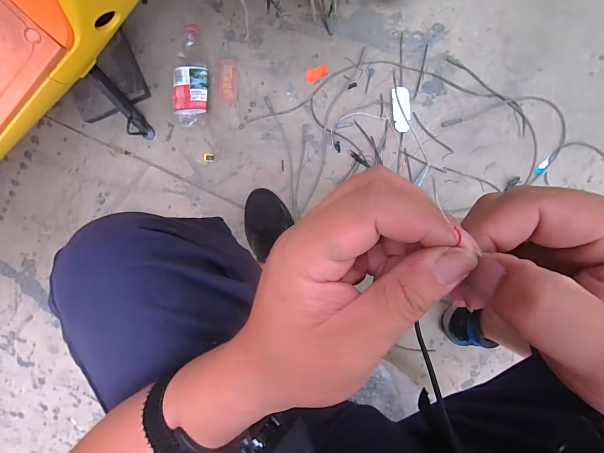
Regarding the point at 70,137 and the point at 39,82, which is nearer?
the point at 39,82

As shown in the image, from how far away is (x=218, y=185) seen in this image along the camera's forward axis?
741 millimetres

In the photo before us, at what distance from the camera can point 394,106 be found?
2.236 feet

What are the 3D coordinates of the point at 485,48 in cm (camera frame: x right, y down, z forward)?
(38.0, -36.7, 66.7)

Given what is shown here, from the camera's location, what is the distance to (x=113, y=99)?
0.688m

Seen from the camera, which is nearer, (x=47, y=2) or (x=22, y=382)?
(x=47, y=2)

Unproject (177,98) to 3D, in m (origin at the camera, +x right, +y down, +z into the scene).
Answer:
(-0.262, -0.270, 0.710)

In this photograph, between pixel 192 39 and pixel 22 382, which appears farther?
pixel 22 382

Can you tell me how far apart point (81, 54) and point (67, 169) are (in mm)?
326

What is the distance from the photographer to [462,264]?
11.7cm

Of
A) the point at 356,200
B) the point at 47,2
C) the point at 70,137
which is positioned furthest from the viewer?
the point at 70,137

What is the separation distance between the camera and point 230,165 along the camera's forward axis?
28.89 inches

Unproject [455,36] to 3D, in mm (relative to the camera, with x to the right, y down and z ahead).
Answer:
(318, -391, 671)

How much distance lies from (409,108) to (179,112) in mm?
491

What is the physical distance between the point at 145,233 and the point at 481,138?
0.679 meters

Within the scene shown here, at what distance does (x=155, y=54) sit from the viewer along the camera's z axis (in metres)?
0.747

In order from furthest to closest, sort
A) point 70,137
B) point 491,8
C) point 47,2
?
point 70,137 > point 491,8 > point 47,2

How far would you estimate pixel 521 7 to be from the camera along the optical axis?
643 millimetres

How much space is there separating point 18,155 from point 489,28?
106.8 centimetres

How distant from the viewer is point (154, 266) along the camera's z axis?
0.254 m

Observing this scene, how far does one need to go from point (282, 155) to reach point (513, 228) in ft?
2.077

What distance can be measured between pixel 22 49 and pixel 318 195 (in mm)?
537

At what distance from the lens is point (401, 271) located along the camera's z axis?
12.3 centimetres
